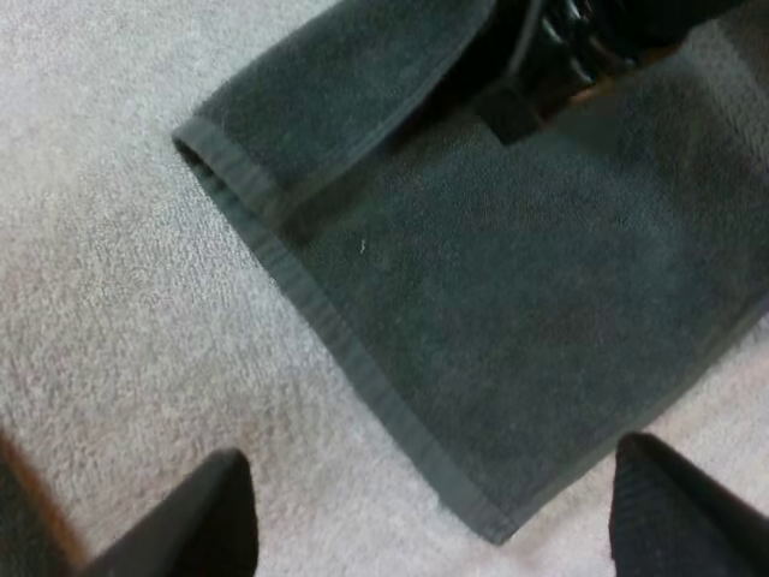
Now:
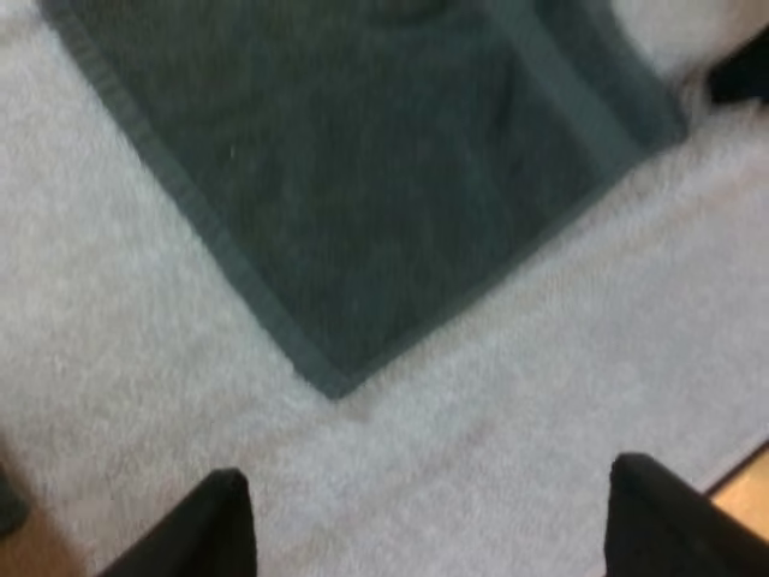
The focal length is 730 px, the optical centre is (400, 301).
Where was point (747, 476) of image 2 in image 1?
out of view
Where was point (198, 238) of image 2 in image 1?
[323, 350]
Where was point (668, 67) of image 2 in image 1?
out of view
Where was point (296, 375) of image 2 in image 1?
[441, 507]
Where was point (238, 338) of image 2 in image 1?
[374, 466]
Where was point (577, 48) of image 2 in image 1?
out of view
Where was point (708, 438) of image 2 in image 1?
out of view
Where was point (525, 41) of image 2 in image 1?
[720, 61]
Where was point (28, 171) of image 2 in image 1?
[120, 275]
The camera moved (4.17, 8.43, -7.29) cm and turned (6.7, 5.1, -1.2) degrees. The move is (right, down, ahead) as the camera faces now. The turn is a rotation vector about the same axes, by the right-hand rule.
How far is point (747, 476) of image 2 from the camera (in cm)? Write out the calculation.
In image 1: out of view, so can't triangulate
Depth by eye ≈ 40.9 cm
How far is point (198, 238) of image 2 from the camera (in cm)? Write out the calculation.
In image 1: (323, 350)
Lens distortion: small
Corrected for the turn = (323, 350) rotated by (-6.7, -5.1, 1.2) degrees = (253, 436)
Disparity in y = 436 − 238 = 198 px
Pixels from centre = 436 − 301 = 135 px
Depth = (focal length × move down − pixels from centre × move ahead) / disparity = (730 × 8.43 − 135 × (-7.29)) / 198 = (6153.9 − (-984.15)) / 198 = 7138.05 / 198 = 36.1 cm
